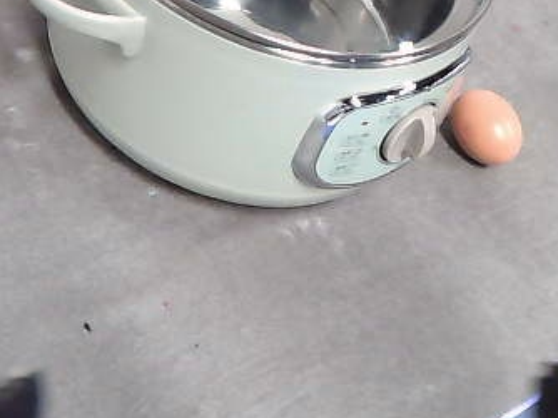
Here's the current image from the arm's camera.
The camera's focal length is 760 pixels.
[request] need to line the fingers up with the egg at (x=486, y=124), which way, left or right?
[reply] right
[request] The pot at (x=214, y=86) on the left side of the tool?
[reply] yes
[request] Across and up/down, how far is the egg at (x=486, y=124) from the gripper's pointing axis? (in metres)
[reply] right 0.133 and down 0.038
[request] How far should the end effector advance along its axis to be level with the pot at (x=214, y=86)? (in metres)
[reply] 0.255
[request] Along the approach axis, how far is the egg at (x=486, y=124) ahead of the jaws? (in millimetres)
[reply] 401
